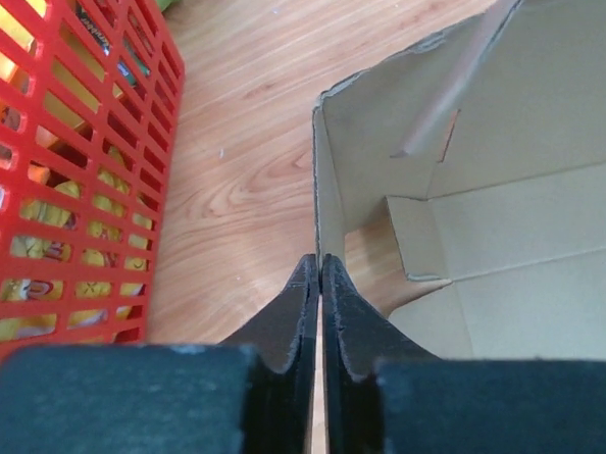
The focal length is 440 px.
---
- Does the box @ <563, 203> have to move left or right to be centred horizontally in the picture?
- Left.
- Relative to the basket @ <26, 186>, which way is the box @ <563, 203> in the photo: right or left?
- Right.
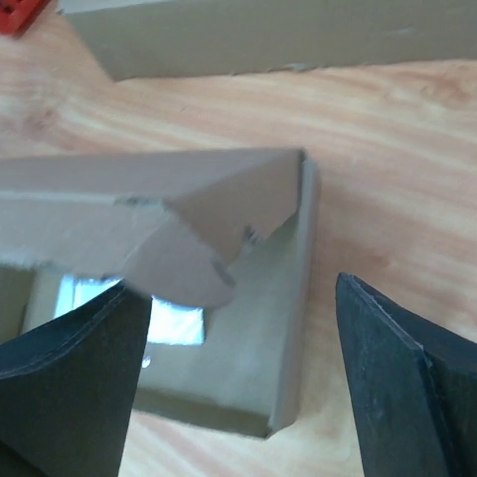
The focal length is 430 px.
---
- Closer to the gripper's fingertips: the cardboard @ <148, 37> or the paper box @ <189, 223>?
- The paper box.
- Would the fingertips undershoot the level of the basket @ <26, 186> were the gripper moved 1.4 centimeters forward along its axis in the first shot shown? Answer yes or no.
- Yes.
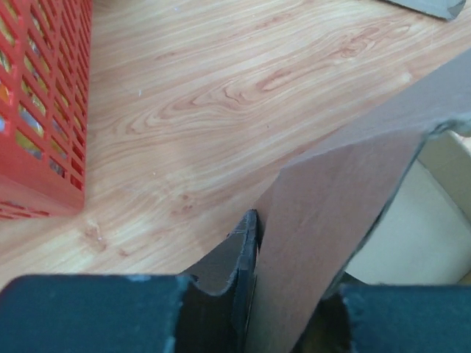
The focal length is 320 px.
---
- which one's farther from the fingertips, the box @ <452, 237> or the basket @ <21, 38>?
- The box.
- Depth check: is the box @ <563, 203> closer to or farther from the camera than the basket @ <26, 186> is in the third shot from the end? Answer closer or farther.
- Farther.
